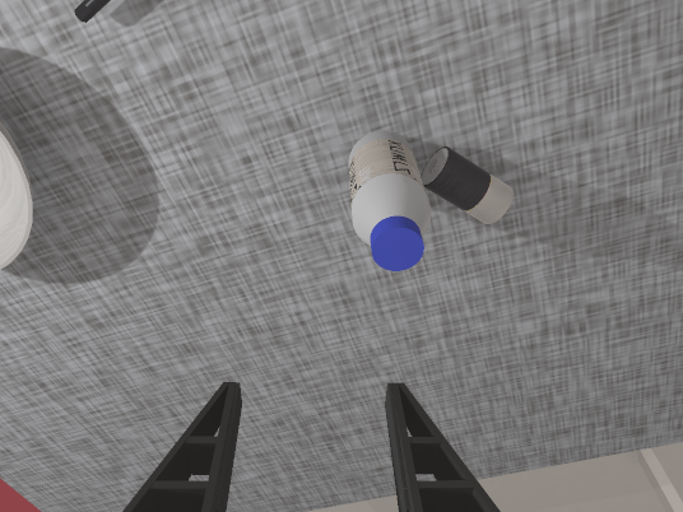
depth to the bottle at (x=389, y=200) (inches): 12.1
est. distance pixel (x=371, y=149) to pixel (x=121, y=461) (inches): 19.3
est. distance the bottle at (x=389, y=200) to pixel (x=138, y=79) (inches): 7.8
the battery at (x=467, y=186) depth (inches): 14.7
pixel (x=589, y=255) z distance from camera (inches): 17.7
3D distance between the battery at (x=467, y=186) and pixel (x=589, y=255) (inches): 6.0
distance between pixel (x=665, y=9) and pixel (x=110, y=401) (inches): 23.2
